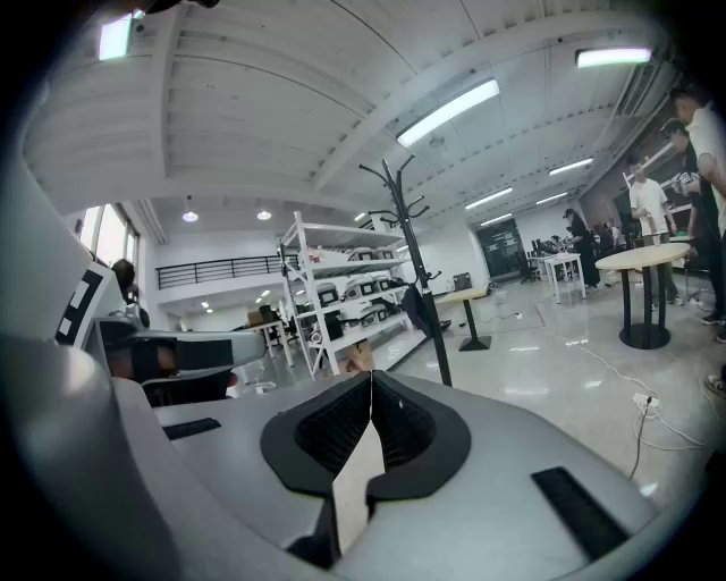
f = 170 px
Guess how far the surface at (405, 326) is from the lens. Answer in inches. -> 128.1 in
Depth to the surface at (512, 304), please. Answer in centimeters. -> 308.5 cm
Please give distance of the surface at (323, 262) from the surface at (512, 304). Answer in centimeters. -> 387.2 cm
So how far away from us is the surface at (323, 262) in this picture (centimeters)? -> 165.6 cm
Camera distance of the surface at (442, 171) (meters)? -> 2.742 m
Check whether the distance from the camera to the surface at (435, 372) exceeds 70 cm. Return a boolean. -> True
